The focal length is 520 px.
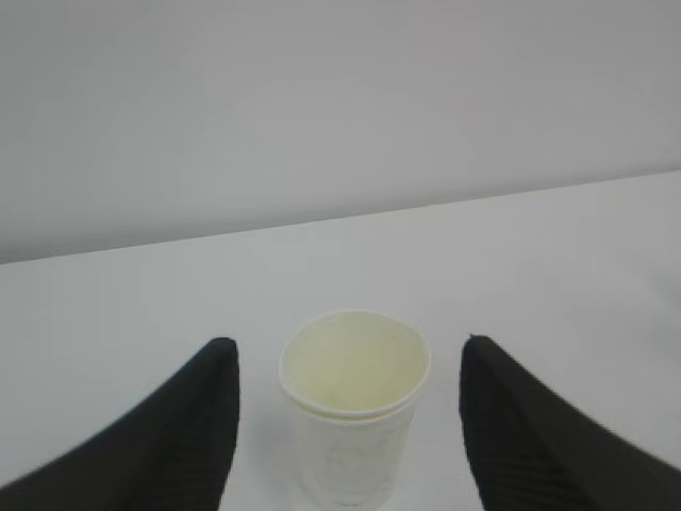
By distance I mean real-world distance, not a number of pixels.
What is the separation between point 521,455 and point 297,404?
0.15 m

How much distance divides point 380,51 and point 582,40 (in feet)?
0.71

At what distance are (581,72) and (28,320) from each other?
56.2cm

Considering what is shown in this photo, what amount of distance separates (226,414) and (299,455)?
0.562 feet

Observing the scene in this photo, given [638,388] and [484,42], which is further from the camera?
[484,42]

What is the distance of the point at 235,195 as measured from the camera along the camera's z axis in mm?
520

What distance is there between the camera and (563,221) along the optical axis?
0.55 metres

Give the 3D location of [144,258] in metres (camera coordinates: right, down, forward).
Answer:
(-0.176, 0.018, 0.471)

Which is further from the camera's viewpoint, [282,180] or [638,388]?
[282,180]

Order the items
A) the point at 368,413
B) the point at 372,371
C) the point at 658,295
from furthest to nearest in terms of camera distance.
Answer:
the point at 658,295, the point at 372,371, the point at 368,413

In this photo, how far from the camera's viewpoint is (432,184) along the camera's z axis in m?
0.58

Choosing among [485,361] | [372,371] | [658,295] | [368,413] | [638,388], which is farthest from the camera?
[658,295]

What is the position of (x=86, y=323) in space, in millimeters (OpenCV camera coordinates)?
(-190, 63, 394)

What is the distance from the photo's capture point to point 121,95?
439 mm

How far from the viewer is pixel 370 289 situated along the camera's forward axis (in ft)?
1.44

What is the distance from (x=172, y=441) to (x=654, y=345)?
0.40 metres

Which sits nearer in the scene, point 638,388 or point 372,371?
point 372,371

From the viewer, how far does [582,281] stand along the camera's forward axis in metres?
0.45

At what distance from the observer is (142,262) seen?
46.5cm

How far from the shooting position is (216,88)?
457mm

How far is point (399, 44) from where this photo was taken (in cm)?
48.2

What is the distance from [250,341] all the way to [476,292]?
0.19 meters

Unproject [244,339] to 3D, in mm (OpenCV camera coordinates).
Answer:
(-70, 74, 382)
